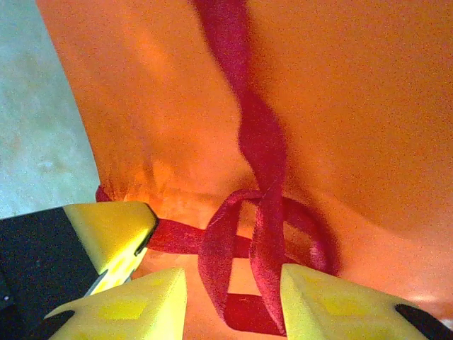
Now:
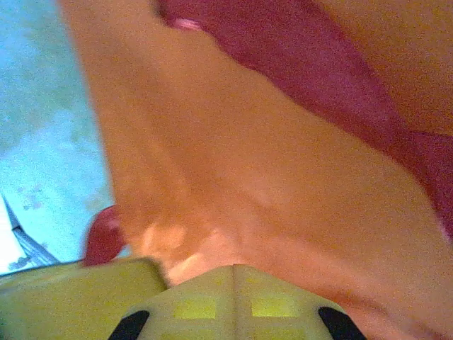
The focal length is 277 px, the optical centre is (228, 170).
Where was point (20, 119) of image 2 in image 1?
[2, 144]
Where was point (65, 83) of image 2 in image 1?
[48, 109]
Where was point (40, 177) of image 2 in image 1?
[18, 199]
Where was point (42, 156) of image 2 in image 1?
[21, 177]
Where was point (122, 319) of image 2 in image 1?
on the gripper
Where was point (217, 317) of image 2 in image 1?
on the gripper
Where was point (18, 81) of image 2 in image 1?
[3, 111]
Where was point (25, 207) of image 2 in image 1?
out of view
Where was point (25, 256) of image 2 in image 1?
out of view
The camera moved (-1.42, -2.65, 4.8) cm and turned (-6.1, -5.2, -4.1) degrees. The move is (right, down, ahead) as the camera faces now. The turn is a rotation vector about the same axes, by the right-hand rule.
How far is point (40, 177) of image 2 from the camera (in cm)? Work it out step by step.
In image 1: (18, 199)
Lens distortion: small
Without the rotation = (18, 199) rotated by (6.1, 5.2, 4.1) degrees = (55, 155)
Shift in y = 155 - 177 = -22 px
Pixels from centre = 155 - 170 = -15 px
Depth = (focal length × move down - pixels from centre × move ahead) / shift = (277 × (-2.65) - (-15) × 4.8) / (-22) = (-734.05 - (-72)) / (-22) = -662.05 / (-22) = 30.1 cm
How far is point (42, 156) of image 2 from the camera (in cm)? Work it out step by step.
In image 1: (21, 177)
Lens distortion: small
Without the rotation = (21, 177) rotated by (6.1, 5.2, 4.1) degrees = (58, 135)
Shift in y = 135 - 156 = -21 px
Pixels from centre = 135 - 170 = -35 px
Depth = (focal length × move down - pixels from centre × move ahead) / shift = (277 × (-2.65) - (-35) × 4.8) / (-21) = (-734.05 - (-168)) / (-21) = -566.05 / (-21) = 27.0 cm
